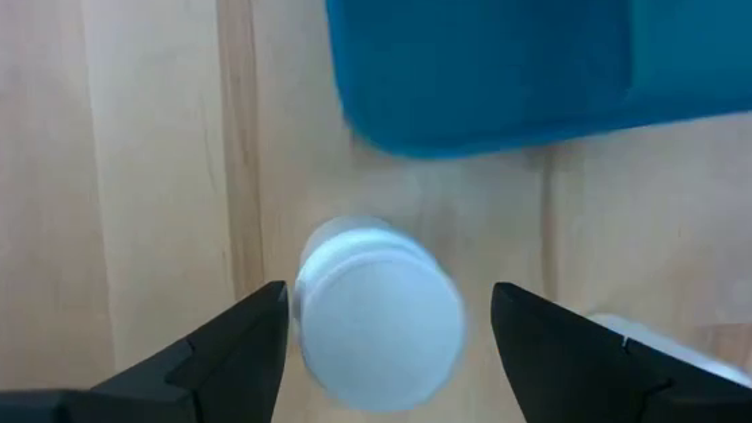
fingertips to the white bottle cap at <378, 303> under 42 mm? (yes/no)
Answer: yes
